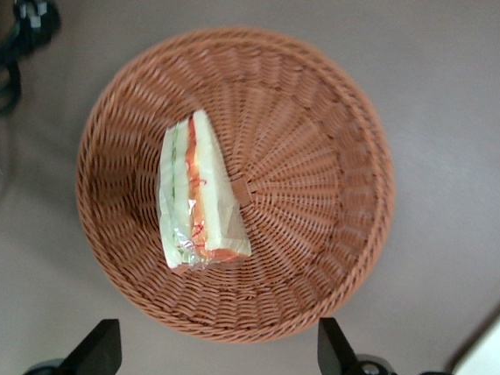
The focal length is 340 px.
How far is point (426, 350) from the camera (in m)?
0.39
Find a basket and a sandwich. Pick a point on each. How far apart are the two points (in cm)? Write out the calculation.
Basket: pixel (318, 175), depth ≈ 34.5 cm
Sandwich: pixel (199, 198), depth ≈ 26.6 cm
Offset in the image plane ≈ 10.9 cm
Depth offset = 34.5 - 26.6 = 7.9 cm
Total distance = √(offset in the image plane² + depth offset²) = √(10.9² + 7.9²) = 13.5 cm
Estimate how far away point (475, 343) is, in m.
0.39
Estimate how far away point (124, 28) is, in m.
0.34
